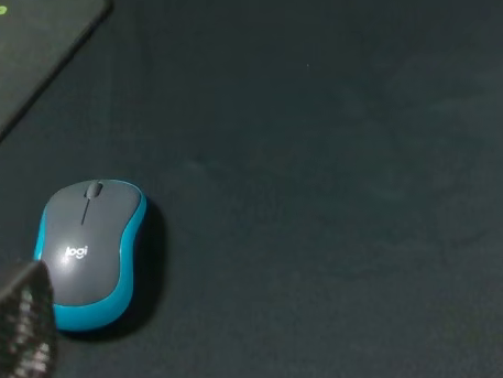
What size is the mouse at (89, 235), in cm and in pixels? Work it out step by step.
True size ≈ 8.7 cm
Endpoints: (74, 331), (98, 180)
Size in pixels = sqrt((98 - 74)^2 + (331 - 180)^2) = 153 px
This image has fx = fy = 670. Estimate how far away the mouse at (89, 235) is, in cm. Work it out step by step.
Distance from the camera = focal length * true size / size in pixels = 670 * 8.7 / 153 = 38.1 cm
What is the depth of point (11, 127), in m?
0.461
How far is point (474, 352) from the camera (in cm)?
36.9
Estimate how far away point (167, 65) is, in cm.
50.4
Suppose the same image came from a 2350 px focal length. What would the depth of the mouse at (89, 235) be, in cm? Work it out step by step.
Distance from the camera = focal length * true size / size in pixels = 2350 * 8.7 / 153 = 133.6 cm
